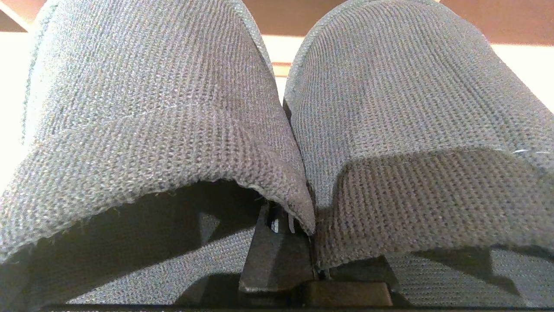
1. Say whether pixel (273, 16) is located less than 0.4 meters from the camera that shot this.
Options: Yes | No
No
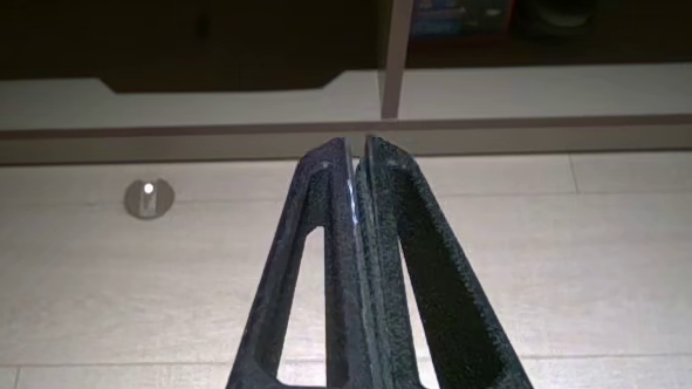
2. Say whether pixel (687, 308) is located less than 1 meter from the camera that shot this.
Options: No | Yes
Yes
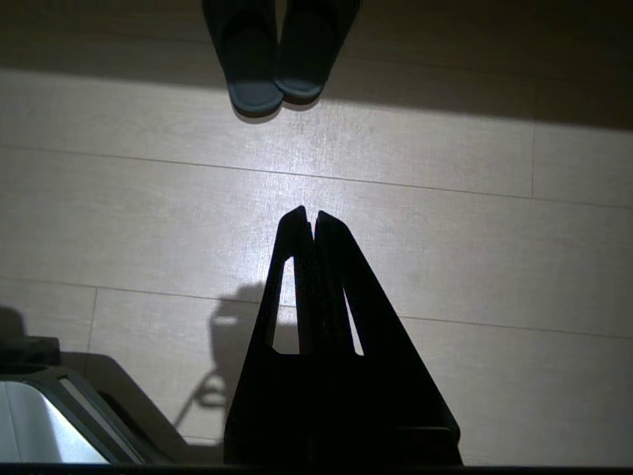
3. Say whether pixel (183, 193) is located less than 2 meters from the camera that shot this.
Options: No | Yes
Yes
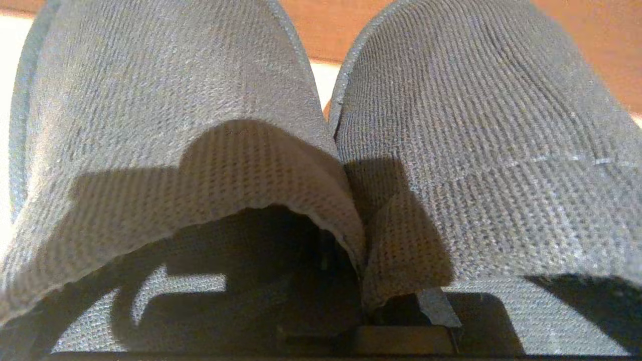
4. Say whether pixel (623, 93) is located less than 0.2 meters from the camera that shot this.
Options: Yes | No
No
